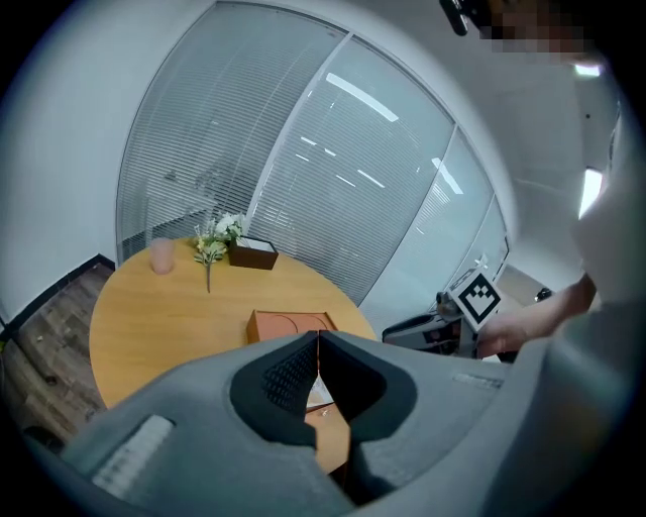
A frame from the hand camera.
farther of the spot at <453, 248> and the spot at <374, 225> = the spot at <453, 248>
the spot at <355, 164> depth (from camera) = 886 mm
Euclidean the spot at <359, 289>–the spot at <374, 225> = 566 mm
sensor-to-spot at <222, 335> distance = 326 mm
